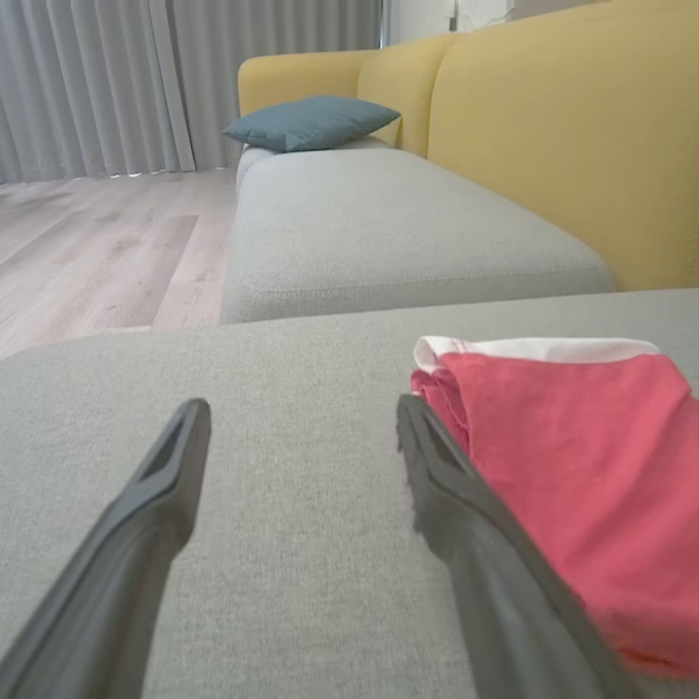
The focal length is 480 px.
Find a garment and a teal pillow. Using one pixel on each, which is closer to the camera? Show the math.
Garment: at (644, 496), depth ≈ 19.0 cm
Teal pillow: at (320, 122), depth ≈ 157.9 cm
Compare the depths: 19.0 < 157.9
Answer: garment
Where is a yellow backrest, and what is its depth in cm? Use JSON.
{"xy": [695, 127], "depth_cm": 55.8}
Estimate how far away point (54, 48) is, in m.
3.084
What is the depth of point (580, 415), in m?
0.217
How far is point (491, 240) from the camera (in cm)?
68.5
